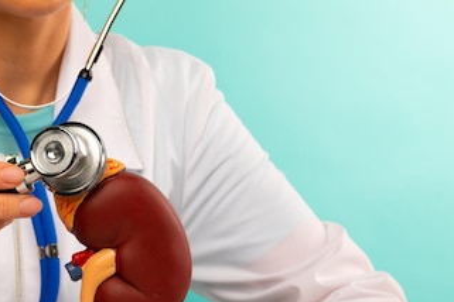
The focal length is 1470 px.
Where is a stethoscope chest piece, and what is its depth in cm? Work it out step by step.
Pixel: (68, 158)
Opposite edges: (31, 143), (102, 172)
Size in the image = sqrt((102 - 31)^2 + (172 - 143)^2) = 77 px
True size: about 4.9 cm
Depth = focal length * true size / size in the image = 1470 * 4.9 / 77 = 93.5 cm
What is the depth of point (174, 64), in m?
1.453
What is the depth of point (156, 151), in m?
1.417
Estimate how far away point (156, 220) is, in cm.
97.6
